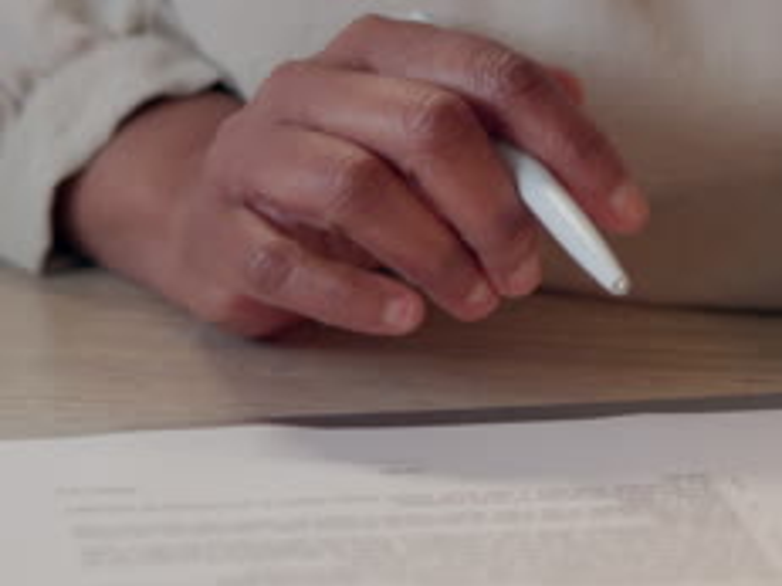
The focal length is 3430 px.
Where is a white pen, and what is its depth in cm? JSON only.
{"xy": [560, 211], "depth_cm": 102.3}
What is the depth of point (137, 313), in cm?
114.4
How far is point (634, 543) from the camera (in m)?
0.93
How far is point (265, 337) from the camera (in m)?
1.11
